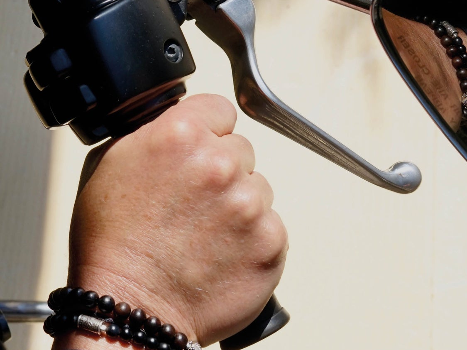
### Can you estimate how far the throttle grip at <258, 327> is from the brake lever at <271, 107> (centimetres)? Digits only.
11.5

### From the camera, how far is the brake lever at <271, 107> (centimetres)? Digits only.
51.3

